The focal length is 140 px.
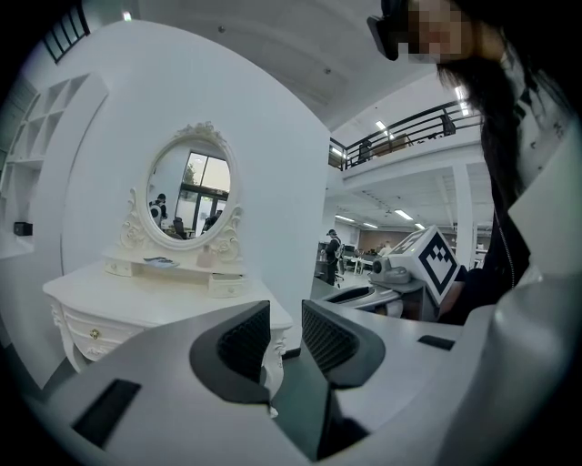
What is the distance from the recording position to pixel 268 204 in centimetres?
82.1

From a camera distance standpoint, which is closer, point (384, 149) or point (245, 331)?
point (245, 331)

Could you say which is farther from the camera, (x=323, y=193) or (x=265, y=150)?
(x=323, y=193)

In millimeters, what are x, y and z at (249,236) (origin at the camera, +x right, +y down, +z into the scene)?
(-232, 20, 773)

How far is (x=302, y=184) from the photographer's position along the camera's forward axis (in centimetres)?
93.7

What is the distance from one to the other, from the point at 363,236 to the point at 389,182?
3595 mm

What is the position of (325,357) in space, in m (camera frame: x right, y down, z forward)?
(0.025, 0.087, 0.074)

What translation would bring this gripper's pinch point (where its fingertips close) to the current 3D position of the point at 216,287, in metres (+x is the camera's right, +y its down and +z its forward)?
(-0.307, 0.170, 0.393)

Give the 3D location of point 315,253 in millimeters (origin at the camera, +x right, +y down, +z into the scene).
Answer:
(194, 159, 1030)

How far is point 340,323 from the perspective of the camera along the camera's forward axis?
0.069 m

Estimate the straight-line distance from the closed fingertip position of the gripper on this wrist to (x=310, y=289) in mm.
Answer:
1014

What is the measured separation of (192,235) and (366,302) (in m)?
0.793

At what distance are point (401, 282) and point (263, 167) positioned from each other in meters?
0.853

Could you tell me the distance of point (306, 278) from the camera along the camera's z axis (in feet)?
3.286

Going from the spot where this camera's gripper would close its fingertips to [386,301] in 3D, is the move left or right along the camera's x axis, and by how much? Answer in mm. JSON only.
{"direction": "right", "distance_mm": 96}

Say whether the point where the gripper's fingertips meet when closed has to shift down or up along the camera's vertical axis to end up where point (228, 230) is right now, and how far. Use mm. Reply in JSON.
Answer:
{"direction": "up", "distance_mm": 64}

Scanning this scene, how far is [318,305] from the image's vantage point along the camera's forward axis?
0.314 ft

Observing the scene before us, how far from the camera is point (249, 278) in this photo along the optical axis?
781 mm

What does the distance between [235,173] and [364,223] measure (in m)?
4.923

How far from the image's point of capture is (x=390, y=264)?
0.162 m

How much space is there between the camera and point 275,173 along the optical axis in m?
0.827

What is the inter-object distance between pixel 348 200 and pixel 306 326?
14.586 ft

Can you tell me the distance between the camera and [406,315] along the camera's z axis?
0.392 feet

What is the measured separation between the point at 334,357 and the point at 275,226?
802 millimetres

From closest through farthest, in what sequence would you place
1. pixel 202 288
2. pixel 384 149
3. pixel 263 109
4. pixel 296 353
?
pixel 202 288
pixel 263 109
pixel 296 353
pixel 384 149

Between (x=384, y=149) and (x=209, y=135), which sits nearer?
(x=209, y=135)

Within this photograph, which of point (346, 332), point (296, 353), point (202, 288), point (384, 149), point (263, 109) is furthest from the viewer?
point (384, 149)
